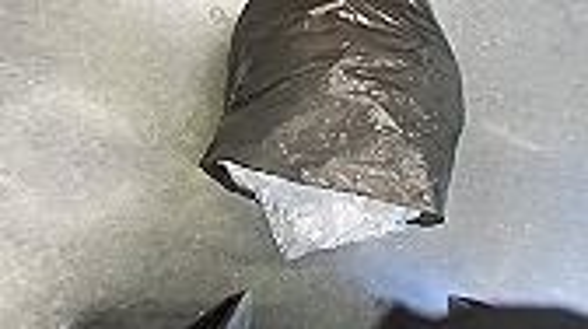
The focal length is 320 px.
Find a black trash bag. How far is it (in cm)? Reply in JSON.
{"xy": [334, 141], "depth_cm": 26.0}
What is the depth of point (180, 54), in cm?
42.2
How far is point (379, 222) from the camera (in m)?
0.283
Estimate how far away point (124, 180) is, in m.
0.415
